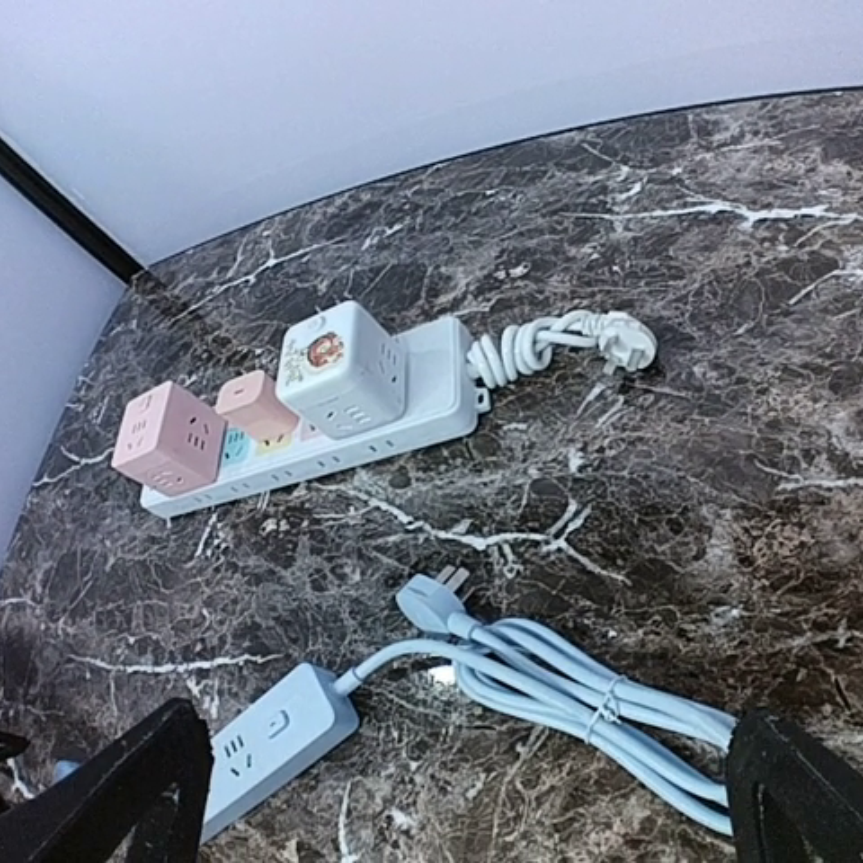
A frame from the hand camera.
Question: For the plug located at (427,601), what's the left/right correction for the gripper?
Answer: 0.022 meters left

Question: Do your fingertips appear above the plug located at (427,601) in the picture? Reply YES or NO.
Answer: NO

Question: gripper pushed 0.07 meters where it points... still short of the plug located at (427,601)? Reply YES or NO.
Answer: YES

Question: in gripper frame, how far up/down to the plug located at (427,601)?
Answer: 0.117 meters down

